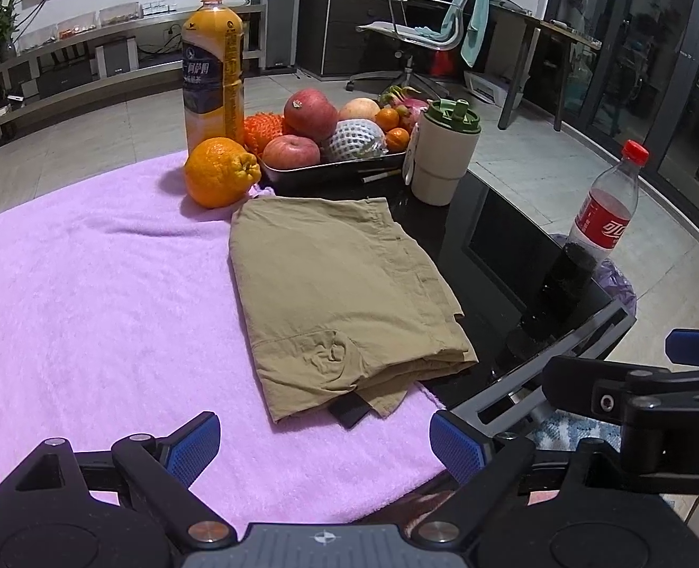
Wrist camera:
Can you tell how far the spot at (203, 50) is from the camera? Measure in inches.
16.4in.
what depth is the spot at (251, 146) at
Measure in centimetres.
56.1cm.
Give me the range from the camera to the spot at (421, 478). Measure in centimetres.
28.8cm.
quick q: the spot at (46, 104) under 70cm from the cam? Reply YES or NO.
NO.
